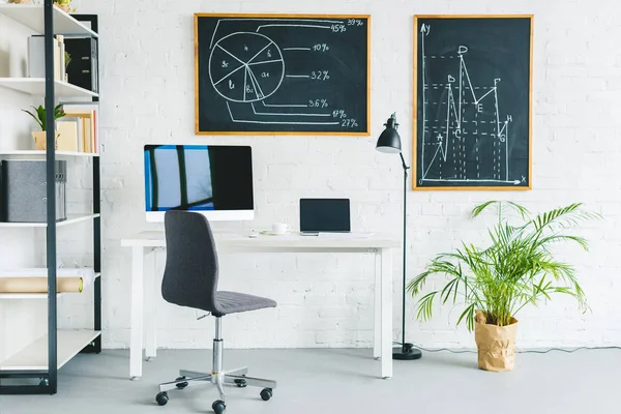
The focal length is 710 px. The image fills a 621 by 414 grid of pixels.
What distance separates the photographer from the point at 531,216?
167 inches

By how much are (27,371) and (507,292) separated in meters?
2.41

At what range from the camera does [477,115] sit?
13.8 ft

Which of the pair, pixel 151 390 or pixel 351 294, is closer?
pixel 151 390

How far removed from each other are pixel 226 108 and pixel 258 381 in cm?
167

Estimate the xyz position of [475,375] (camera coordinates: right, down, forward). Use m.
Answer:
(0.85, 0.87, 3.68)

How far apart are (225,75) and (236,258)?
107 cm

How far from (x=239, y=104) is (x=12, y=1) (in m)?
1.31

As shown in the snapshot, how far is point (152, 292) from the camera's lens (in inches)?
161

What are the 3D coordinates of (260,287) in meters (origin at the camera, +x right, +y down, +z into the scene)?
(-0.30, 0.48, 4.24)

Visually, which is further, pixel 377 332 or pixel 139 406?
pixel 377 332

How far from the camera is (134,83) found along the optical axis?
13.6 feet

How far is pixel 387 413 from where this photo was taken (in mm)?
3070

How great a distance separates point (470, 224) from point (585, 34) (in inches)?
51.0

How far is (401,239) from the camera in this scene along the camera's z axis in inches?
167

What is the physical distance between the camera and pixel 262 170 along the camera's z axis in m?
4.20

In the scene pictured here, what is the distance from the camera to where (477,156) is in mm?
4211

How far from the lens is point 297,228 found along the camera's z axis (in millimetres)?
4215

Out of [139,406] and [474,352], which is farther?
[474,352]

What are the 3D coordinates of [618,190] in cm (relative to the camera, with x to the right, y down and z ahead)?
(183, -10, 424)

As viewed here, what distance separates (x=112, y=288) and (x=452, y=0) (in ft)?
8.58
